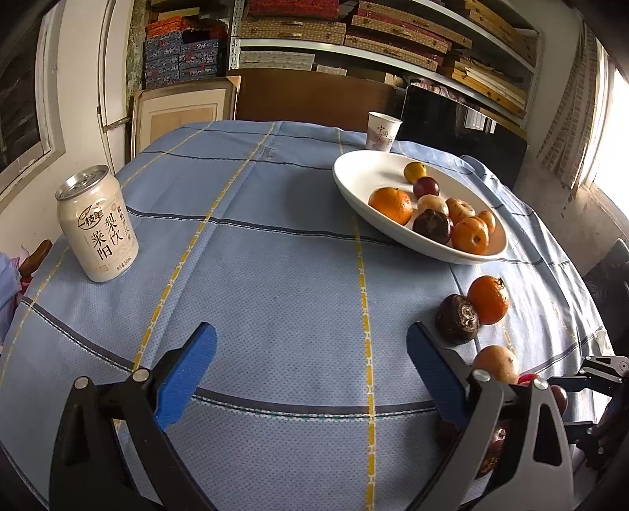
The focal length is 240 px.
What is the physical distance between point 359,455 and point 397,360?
7.4 centimetres

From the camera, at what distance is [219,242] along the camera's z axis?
0.215 meters

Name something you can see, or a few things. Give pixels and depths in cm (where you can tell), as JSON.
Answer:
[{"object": "white oval bowl", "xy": [354, 184]}, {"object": "pale drink can", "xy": [97, 224]}, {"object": "paper cup", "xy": [383, 131], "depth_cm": 42.4}, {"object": "framed board", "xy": [181, 114], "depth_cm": 97.8}, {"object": "dark wrinkled fruit", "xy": [457, 319], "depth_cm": 15.9}]

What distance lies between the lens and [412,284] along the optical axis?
0.208 metres

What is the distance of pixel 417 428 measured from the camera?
0.387ft

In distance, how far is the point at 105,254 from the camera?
0.472 ft

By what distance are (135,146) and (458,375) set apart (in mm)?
1607

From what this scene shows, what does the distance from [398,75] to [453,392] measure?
154.6cm

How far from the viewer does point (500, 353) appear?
0.411 ft

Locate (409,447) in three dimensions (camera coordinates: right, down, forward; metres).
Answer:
(0.062, 0.118, 0.108)

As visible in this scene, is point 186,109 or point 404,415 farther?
point 186,109

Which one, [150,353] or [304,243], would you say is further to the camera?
[304,243]

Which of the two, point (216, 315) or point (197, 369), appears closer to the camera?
point (197, 369)

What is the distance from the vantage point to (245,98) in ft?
3.375

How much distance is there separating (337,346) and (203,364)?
95mm

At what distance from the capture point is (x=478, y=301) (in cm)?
17.4

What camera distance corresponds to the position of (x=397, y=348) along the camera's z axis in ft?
0.531

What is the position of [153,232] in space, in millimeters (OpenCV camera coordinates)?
(-164, -27, 212)
